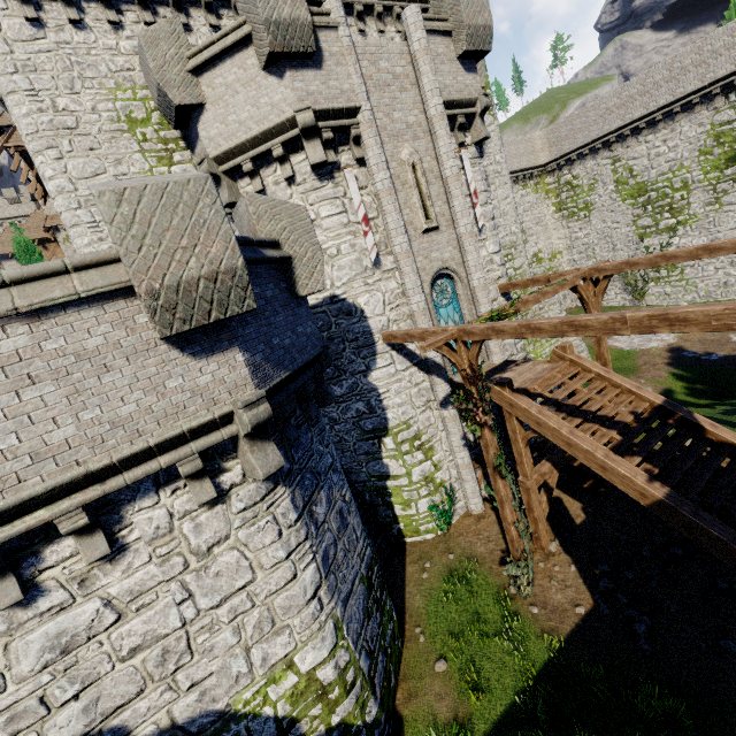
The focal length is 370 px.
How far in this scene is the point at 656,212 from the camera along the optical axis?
2767cm

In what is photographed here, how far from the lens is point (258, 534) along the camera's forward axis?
20.9 ft

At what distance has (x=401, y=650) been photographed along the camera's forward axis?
9.98 meters

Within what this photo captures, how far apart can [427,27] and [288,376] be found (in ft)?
41.3

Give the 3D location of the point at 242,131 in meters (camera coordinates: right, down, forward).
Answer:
(-3.61, -6.77, 10.54)

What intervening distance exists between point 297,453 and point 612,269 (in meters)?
10.5

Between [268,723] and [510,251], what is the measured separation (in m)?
20.6

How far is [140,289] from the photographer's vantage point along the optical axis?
4449 millimetres

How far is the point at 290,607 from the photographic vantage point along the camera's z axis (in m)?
6.72

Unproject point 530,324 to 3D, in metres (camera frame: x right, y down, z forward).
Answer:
(3.19, -0.84, 7.20)

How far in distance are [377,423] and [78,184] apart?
11.7 meters

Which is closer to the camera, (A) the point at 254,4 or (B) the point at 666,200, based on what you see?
(A) the point at 254,4

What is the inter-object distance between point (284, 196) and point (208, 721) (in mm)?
12283

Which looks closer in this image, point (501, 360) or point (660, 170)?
point (501, 360)

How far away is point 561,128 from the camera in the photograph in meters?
30.3

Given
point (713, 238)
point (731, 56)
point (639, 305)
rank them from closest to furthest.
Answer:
point (731, 56), point (713, 238), point (639, 305)

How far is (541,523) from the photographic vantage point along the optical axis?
37.0 feet

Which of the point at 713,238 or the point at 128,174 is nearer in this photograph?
the point at 128,174

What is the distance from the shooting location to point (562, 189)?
3247 cm

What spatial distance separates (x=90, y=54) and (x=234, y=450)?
1303 cm

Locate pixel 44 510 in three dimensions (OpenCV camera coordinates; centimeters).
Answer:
(-411, 180, 467)

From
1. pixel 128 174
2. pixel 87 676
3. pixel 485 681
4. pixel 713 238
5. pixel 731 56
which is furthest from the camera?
pixel 713 238

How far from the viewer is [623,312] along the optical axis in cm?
587
